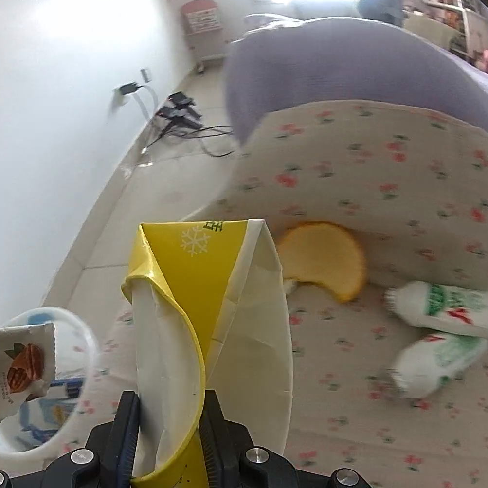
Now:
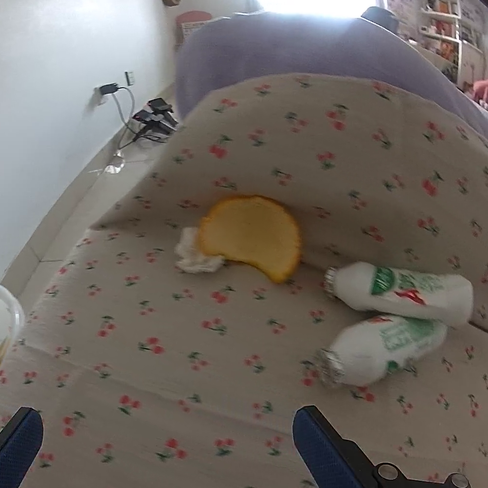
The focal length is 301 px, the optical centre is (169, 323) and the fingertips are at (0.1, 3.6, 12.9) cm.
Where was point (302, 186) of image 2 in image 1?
[367, 214]
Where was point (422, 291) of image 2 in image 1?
[469, 310]
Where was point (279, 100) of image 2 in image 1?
[341, 130]
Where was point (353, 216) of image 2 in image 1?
[411, 241]
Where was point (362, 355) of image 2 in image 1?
[421, 375]
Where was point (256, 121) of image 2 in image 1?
[321, 150]
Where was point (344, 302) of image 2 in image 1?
[403, 319]
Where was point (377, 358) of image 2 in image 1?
[433, 375]
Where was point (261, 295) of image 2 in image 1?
[330, 315]
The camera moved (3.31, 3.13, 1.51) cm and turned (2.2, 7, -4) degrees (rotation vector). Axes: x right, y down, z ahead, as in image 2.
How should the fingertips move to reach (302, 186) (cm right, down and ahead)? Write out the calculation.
Match in image 1: (367, 214)
Lens distortion: large, but it mostly cancels out here
Corrected for the turn = (367, 214) rotated by (-2.2, -7, 4) degrees = (322, 246)
Shift in y = 246 - 186 = 60 px
Pixels from centre = 246 - 323 = -77 px
Depth = (focal length * move down - pixels from centre * move ahead) / shift = (301 * 3.13 - (-77) * 1.51) / 60 = (942.13 - (-116.27)) / 60 = 1058.4 / 60 = 17.6 cm
Right of the camera ~ 9.1 cm
Down from the camera ~ -9.4 cm
Offset = (right, down, depth) - fingertips = (9.1, -9.4, 17.6) - (0.1, 3.6, 12.9) = (9.0, -13.0, 4.7) cm
Between the fingers? no
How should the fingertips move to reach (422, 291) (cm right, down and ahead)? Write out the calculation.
Match in image 1: (469, 310)
Lens distortion: too large to triangulate
Depth by eye ~ 14.2 cm
Right of the camera ~ 16.4 cm
Down from the camera ~ -2.1 cm
Offset = (right, down, depth) - fingertips = (16.4, -2.1, 14.2) - (0.1, 3.6, 12.9) = (16.3, -5.7, 1.3) cm
Between the fingers? no
